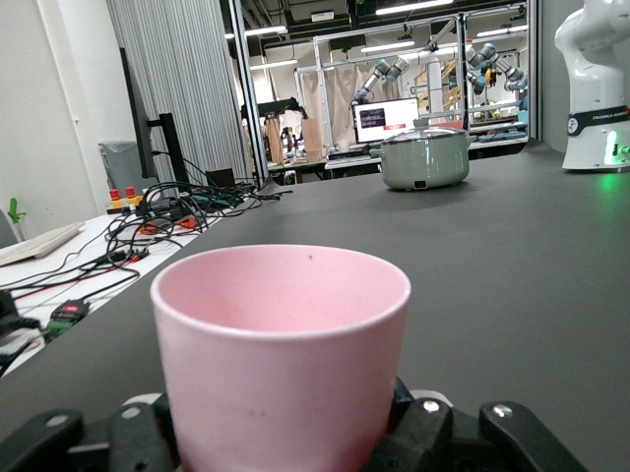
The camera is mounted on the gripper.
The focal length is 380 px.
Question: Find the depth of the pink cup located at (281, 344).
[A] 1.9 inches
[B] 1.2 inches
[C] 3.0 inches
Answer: C

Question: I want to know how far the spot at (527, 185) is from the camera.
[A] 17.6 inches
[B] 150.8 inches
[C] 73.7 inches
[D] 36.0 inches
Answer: D

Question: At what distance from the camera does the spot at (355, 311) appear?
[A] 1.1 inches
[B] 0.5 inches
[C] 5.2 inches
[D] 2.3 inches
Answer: C

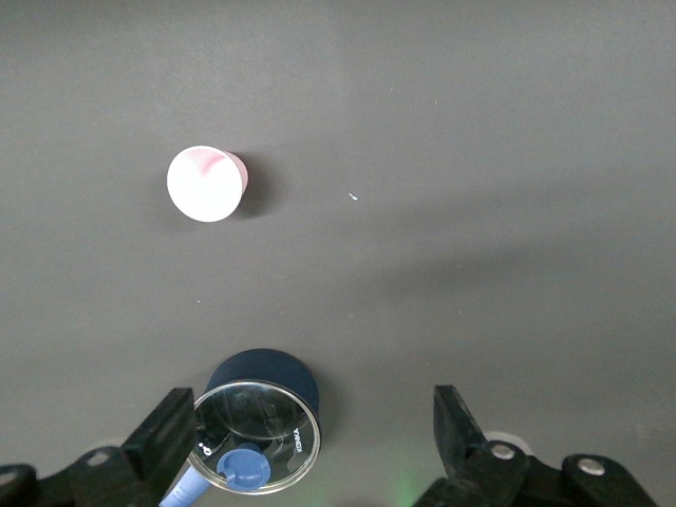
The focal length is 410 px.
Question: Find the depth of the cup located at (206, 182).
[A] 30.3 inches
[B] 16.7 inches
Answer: B

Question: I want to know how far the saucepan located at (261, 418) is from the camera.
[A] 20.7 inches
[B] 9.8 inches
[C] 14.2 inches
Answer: A

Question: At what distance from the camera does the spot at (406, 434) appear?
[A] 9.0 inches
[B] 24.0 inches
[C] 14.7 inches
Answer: B

